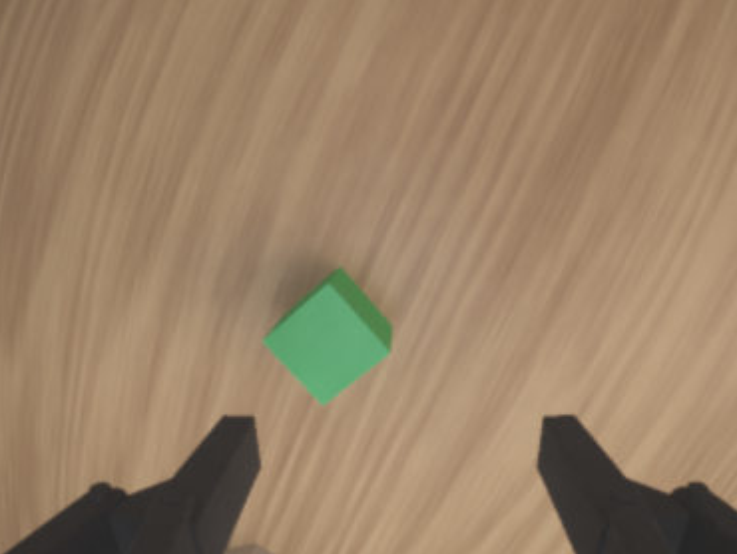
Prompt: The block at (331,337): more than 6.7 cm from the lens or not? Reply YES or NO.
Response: YES

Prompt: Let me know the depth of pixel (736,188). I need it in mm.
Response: approximately 172 mm

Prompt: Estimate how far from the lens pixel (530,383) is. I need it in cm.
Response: approximately 19.4 cm

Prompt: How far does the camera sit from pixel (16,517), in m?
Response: approximately 0.232 m

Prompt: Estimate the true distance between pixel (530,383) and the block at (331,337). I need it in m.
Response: approximately 0.085 m

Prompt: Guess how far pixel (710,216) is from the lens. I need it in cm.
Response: approximately 17.5 cm

